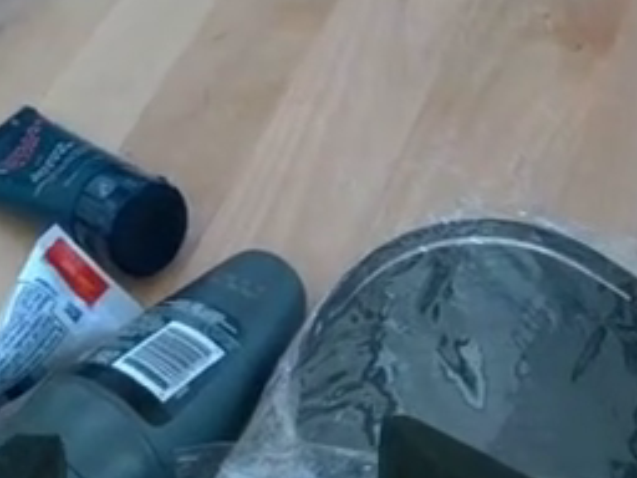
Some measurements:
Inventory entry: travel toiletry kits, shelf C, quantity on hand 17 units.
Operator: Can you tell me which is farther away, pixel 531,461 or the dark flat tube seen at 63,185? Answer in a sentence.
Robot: Of pixel 531,461 and the dark flat tube seen at 63,185, the one farther from the camera is the dark flat tube seen at 63,185.
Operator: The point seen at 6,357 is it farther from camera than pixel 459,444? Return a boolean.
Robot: True
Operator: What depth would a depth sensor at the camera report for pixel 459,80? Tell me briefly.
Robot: The distance from the camera to pixel 459,80 is 10.8 in.
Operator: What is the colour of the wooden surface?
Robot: Light brown
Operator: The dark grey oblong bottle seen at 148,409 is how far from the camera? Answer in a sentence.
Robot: In this image, the depth of the dark grey oblong bottle seen at 148,409 is roughly 6.8 in.
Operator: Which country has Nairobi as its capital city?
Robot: Nairobi is the capital city of Kenya.
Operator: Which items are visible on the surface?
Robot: A dark blue tube, a white tube with a red patch, a dark grey bottle and a round dark object in clear plastic
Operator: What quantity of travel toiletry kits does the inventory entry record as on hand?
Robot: The entry records 17 units on hand.
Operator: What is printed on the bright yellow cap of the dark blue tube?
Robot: The cap of the dark blue tube is black rather than bright yellow, and no print can be made out on it.
